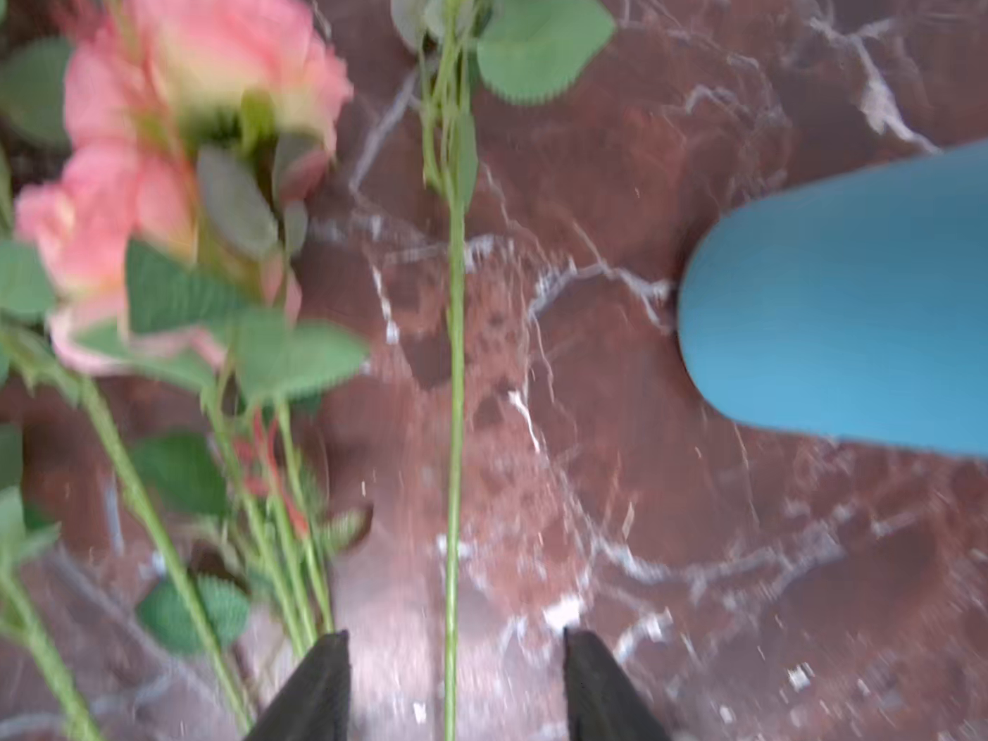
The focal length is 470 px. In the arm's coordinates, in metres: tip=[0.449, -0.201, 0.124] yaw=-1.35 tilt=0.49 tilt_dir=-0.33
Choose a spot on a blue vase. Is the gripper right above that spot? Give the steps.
Blue vase: at (919, 321)
Spot straight below the gripper: (389, 500)
Gap right in the picture ≈ 0.138 m
Gap up in the picture ≈ 0.065 m
Picture right, in the arm's axes = (cos(yaw), sin(yaw)) = (cos(-1.35), sin(-1.35)) = (0.219, -0.976)
Picture up, in the arm's axes = (-sin(yaw), cos(yaw)) = (0.976, 0.219)
Move = gap right × picture right + gap up × picture up = 0.138 × (0.219, -0.976) + 0.065 × (0.976, 0.219) = (0.094, -0.120) m
New position = tip + move = (0.449, -0.201) + (0.094, -0.120) = (0.543, -0.321) m
Distance to move = √(0.094² + (-0.120)²) = 0.152 m
Lined up (within 0.02 m)? 0.152 ≥ 0.02, so no
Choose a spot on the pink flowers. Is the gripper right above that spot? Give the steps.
Pink flowers: at (184, 150)
Spot straight below the gripper: (389, 500)
Gap right in the picture ≈ -0.061 m
Gap up in the picture ≈ 0.111 m
Picture right, in the arm's axes = (cos(yaw), sin(yaw)) = (cos(-1.35), sin(-1.35)) = (0.219, -0.976)
Picture up, in the arm's axes = (-sin(yaw), cos(yaw)) = (0.976, 0.219)
Move = gap right × picture right + gap up × picture up = -0.061 × (0.219, -0.976) + 0.111 × (0.976, 0.219) = (0.095, 0.084) m
New position = tip + move = (0.449, -0.201) + (0.095, 0.084) = (0.544, -0.117) m
Distance to move = √(0.095² + 0.084²) = 0.127 m
Lined up (within 0.02 m)? 0.127 ≥ 0.02, so no
